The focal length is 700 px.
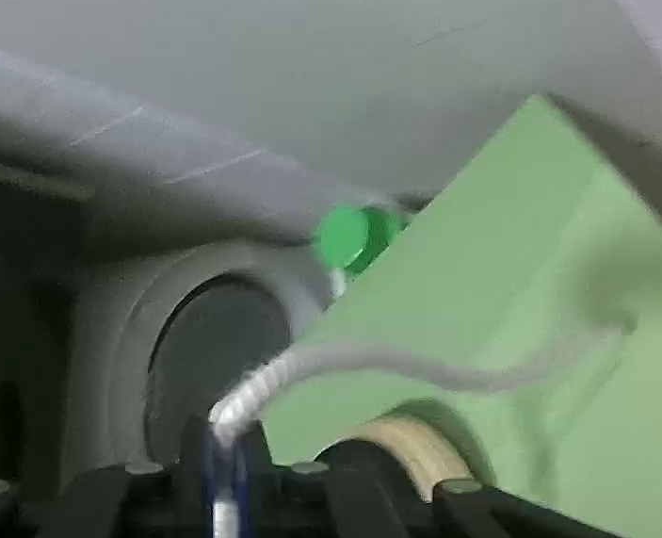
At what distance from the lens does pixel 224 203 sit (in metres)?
0.60

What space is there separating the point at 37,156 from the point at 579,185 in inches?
15.20

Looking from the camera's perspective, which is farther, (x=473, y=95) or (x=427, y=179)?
(x=427, y=179)

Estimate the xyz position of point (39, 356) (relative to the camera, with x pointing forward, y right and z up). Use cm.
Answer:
(49.2, -21.8, -6.7)

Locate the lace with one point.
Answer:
(435,371)

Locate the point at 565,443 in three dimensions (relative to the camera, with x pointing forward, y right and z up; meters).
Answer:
(0.324, 0.117, -0.084)

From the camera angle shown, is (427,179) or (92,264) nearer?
(427,179)

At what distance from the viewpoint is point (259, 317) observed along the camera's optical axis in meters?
0.68

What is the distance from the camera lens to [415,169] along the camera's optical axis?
19.04 inches

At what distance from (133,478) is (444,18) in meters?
0.25

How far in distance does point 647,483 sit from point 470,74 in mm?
216

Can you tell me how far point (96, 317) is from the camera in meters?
0.61

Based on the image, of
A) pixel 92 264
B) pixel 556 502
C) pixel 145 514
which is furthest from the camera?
pixel 92 264

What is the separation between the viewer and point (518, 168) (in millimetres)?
367

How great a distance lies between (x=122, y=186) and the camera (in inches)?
22.20

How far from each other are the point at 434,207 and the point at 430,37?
0.387ft

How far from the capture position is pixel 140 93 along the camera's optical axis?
38.6 centimetres

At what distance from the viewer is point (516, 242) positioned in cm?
36.3
